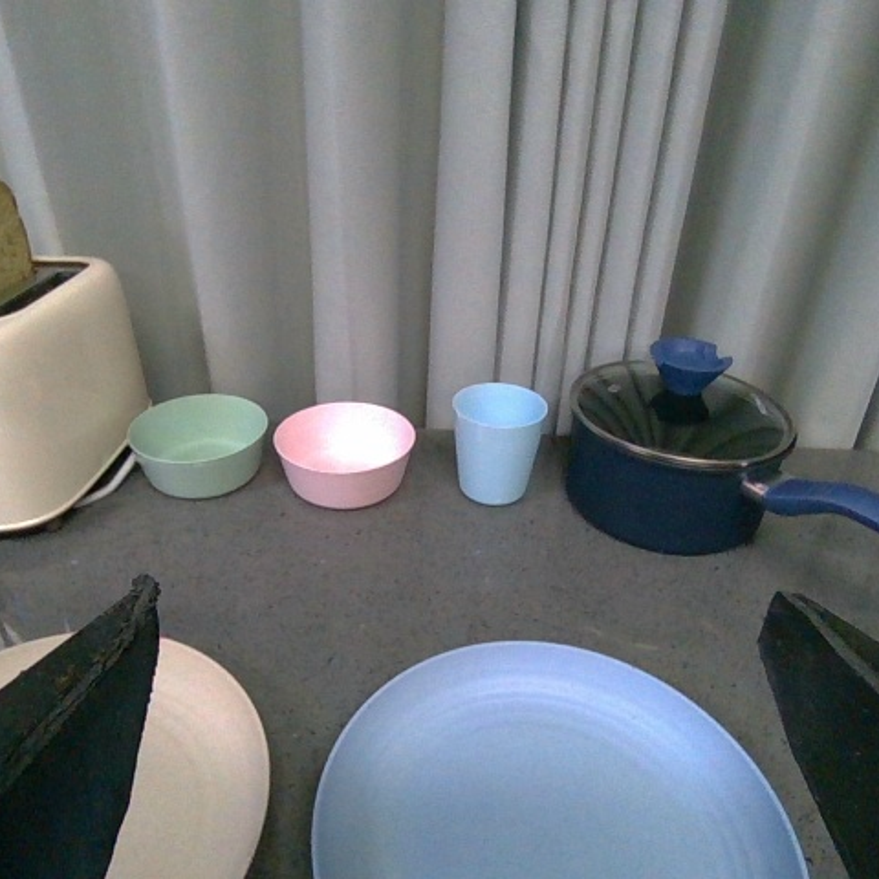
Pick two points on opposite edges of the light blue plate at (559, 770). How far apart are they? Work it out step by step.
Physical span ~ 21.2 cm
Edges: (328, 759), (751, 759)
Span in the image = 751 - 328 = 423 px
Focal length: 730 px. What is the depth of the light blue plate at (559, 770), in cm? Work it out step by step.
Distance from the camera = focal length * physical span / span in the image = 730 * 21.2 / 423 = 36.6 cm
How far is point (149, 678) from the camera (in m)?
0.096
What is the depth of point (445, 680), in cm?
41.5
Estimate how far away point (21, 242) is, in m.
0.601
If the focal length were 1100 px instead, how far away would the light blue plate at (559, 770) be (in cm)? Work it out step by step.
Distance from the camera = focal length * physical span / span in the image = 1100 * 21.2 / 423 = 55.1 cm
